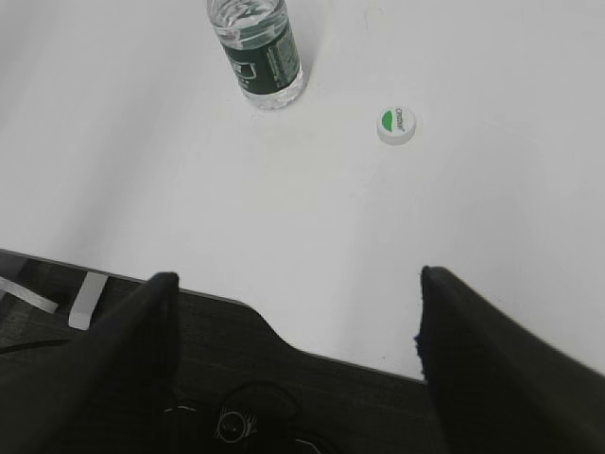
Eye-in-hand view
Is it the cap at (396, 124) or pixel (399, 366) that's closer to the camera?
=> Pixel (399, 366).
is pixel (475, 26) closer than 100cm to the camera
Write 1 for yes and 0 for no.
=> 1
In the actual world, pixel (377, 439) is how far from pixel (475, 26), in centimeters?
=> 82.7cm.
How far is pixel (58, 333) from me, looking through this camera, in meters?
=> 1.153m.
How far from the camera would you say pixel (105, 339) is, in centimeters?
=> 8.6cm.
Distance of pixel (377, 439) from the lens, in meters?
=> 0.954m.
